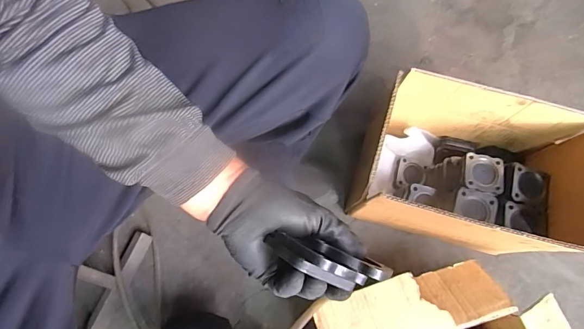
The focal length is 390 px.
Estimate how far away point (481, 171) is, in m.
0.697
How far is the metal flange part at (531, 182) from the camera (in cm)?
68.6
